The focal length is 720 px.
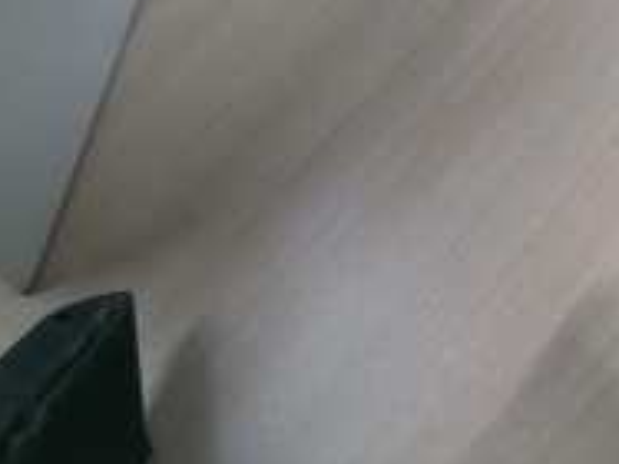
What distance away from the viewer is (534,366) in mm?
109

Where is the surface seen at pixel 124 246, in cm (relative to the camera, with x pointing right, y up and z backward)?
(-3.1, -0.3, -12.1)

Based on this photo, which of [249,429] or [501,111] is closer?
[249,429]

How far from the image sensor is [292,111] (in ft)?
0.429

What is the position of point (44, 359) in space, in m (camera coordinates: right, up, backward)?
(-0.026, -0.013, -0.071)

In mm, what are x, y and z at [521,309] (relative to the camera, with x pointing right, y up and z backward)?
(34, -12, -113)

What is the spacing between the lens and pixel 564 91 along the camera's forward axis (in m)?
0.129

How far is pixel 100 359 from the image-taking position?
0.256 ft

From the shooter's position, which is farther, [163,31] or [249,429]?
[163,31]

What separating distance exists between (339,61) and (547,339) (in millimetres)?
62

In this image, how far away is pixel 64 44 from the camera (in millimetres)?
123

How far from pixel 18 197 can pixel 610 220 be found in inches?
3.77

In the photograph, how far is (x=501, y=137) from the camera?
0.414 ft

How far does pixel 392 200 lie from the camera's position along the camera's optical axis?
12.2 cm

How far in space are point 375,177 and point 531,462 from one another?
0.173 feet

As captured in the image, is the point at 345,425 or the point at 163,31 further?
the point at 163,31

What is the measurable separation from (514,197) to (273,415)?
5.4 cm

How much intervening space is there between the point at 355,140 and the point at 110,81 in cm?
4.7

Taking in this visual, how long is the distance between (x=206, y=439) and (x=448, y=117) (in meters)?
0.069

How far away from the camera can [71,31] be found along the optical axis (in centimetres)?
12.5

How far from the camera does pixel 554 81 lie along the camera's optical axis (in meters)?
0.130
